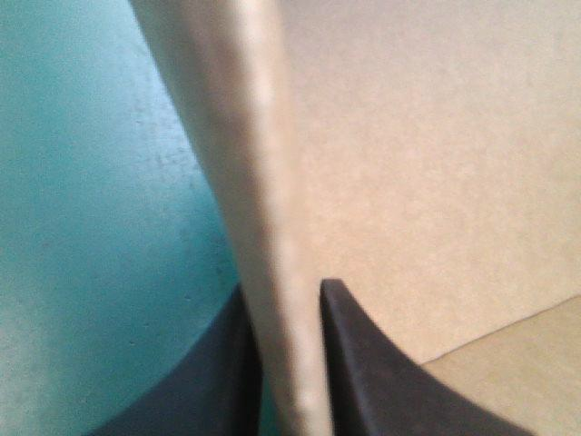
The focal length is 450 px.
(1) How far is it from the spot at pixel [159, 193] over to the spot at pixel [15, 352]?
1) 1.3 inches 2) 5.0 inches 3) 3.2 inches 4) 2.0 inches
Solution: 2)
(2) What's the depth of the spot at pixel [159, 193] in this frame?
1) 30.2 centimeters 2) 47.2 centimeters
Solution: 1)
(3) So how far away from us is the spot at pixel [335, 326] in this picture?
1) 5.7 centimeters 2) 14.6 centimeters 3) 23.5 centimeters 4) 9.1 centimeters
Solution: 4)
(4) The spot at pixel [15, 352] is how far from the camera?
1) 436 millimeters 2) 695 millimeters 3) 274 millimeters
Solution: 3)
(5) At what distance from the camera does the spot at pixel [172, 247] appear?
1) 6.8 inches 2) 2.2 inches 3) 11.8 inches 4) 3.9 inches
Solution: 3)
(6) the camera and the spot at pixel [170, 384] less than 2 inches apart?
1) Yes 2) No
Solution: 2)
